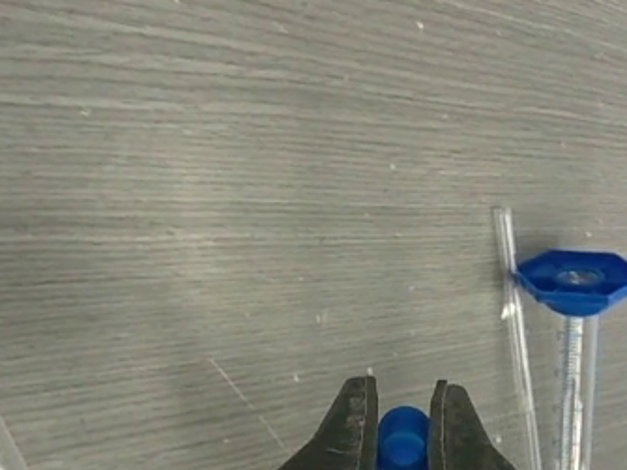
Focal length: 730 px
### Estimate how far from the lens the spot at pixel <405, 313> is. Tell me briefly.
Somewhere near 289 mm.

### please estimate depth for the spot at pixel <152, 315>
Tell me briefly.
Roughly 228 mm from the viewpoint.

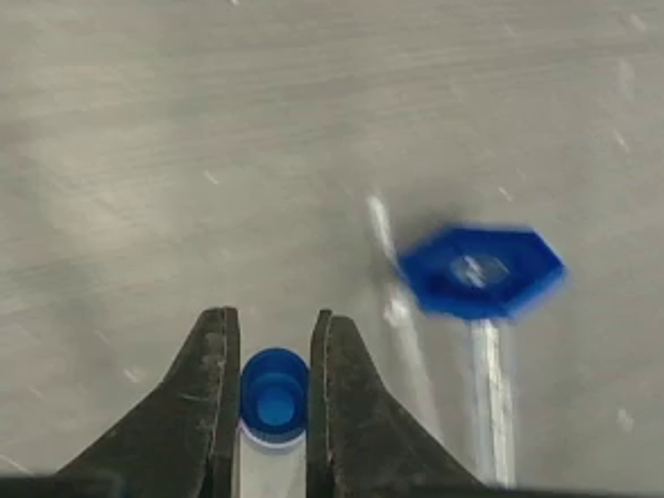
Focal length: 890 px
### Estimate how far from the lens the spot at pixel <540, 365> is. Tell me briefly.
Somewhere near 394 mm.

### please estimate depth for the spot at pixel <198, 179>
Tell me briefly.
Roughly 261 mm from the viewpoint.

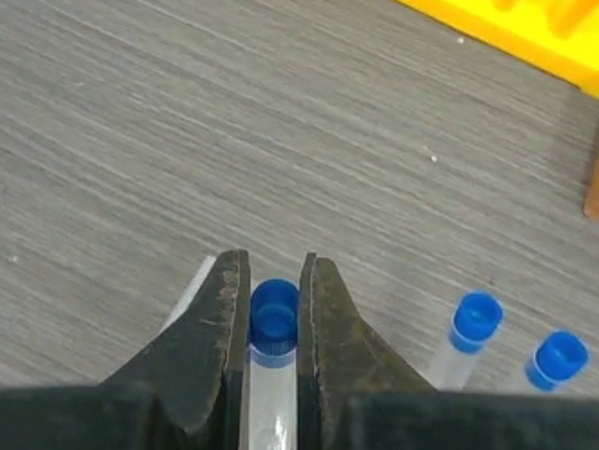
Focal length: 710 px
### Estimate how far from the lens the spot at pixel <55, 218> is. Tell me briefly.
Somewhere near 288 mm.

### please estimate depth for the spot at pixel <316, 155>
Tell me briefly.
Roughly 319 mm from the viewpoint.

